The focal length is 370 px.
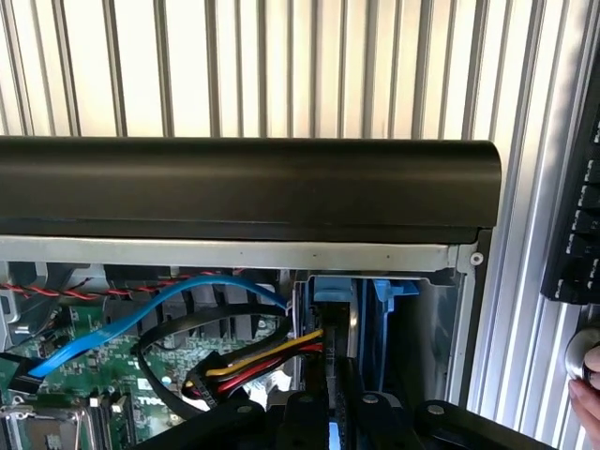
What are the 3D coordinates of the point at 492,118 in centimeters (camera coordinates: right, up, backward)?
(15.2, 8.7, -28.8)

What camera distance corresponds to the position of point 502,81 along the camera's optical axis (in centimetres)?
28.1

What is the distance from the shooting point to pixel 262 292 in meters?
0.208

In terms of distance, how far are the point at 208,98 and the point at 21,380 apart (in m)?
0.224

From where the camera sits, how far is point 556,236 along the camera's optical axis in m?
0.298

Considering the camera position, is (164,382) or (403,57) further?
(164,382)

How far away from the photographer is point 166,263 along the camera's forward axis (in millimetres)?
146

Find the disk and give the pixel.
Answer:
[335, 298]

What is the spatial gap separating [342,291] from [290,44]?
0.211 meters

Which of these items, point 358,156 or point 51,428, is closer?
point 358,156

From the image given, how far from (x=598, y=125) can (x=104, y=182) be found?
1.054 ft

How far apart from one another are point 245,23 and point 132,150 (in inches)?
7.47

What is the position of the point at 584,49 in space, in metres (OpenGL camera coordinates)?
(0.214, 0.135, -0.274)

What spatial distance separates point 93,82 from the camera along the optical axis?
0.295 meters

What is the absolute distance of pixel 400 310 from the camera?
0.680 feet

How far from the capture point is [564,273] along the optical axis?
29.1 cm

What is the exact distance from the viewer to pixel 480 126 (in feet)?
0.950

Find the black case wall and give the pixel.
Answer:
(245,187)

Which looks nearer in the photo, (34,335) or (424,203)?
(424,203)
